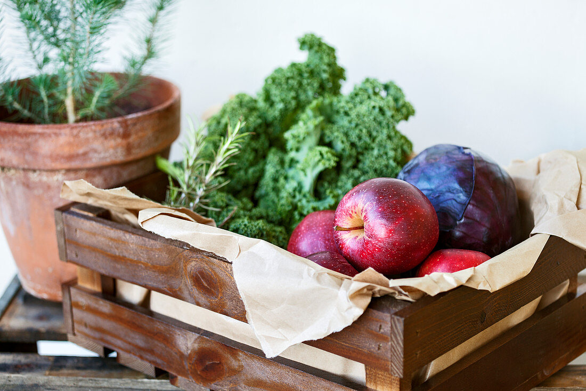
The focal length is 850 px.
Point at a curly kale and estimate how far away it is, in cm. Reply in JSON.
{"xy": [306, 145], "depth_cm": 80.1}
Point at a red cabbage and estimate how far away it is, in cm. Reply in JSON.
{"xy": [467, 198], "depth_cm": 68.9}
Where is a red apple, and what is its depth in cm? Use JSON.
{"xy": [385, 226], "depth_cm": 62.2}
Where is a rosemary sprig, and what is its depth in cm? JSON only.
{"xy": [200, 167], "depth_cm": 79.8}
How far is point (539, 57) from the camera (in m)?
0.90
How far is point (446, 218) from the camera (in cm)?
69.2
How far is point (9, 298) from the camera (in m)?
0.86
